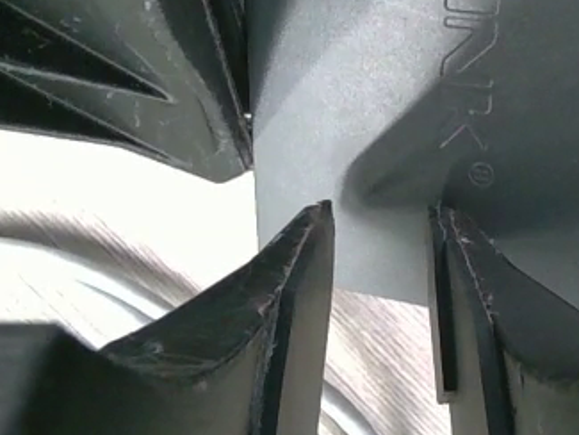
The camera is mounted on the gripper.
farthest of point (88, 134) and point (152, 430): point (88, 134)
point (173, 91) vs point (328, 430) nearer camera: point (173, 91)
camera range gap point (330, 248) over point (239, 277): 1.4 in
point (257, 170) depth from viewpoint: 6.6 in
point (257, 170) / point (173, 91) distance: 1.2 in
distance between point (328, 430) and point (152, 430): 7.2 in
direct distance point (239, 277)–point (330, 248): 1.5 in
